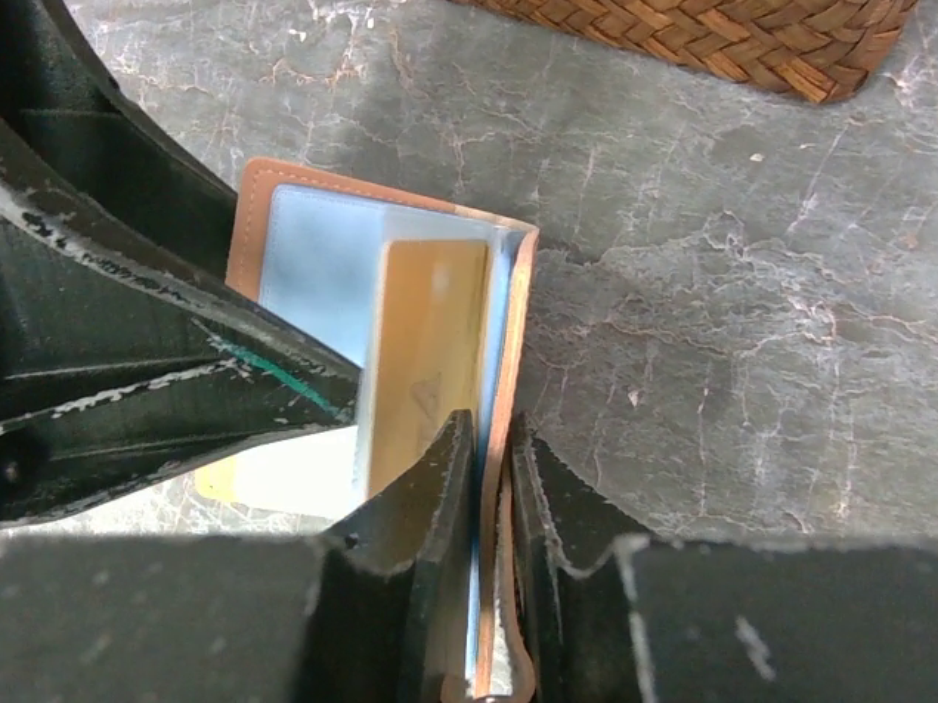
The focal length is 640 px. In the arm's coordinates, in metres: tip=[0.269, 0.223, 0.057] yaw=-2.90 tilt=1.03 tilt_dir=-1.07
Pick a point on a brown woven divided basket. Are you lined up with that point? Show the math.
Brown woven divided basket: at (799, 45)
Going straight down, the gripper lands at: (557, 419)
Error right in the picture ≈ 0.070 m
Error up in the picture ≈ 0.089 m
Picture right, in the arm's axes = (cos(yaw), sin(yaw)) = (cos(-2.90), sin(-2.90)) = (-0.971, -0.239)
Picture up, in the arm's axes = (-sin(yaw), cos(yaw)) = (0.239, -0.971)
Move = error right × picture right + error up × picture up = 0.070 × (-0.971, -0.239) + 0.089 × (0.239, -0.971) = (-0.047, -0.103) m
Goal = tip + move = (0.269, 0.223) + (-0.047, -0.103) = (0.222, 0.120) m
Distance to move = √((-0.047)² + (-0.103)²) = 0.113 m
Lined up (within 0.02 m)? 0.113 ≥ 0.02, so no
